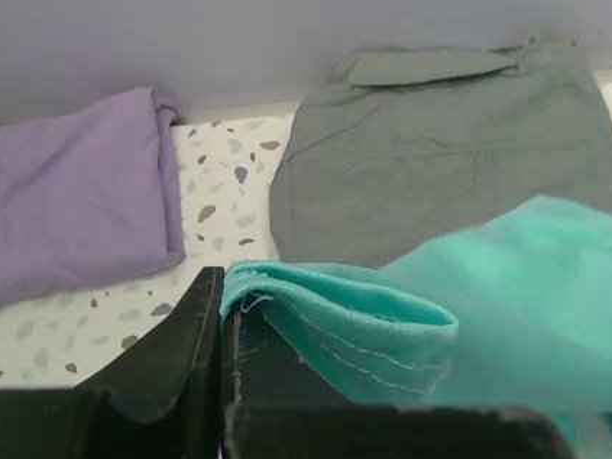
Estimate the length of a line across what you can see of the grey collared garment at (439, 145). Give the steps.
True size ≈ 29.4 cm
Edge pixels: (275, 177), (607, 113)
Size in pixels = √((607 − 275)² + (177 − 113)²) = 338 px
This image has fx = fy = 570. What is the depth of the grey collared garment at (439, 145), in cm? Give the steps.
Distance from the camera = focal length × true size ÷ size in pixels = 570 × 29.4 ÷ 338 = 49.6 cm
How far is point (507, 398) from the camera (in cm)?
26.0
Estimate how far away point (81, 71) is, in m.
0.622
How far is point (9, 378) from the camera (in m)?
0.494
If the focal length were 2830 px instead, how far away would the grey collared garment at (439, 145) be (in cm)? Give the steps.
Distance from the camera = focal length × true size ÷ size in pixels = 2830 × 29.4 ÷ 338 = 246.2 cm
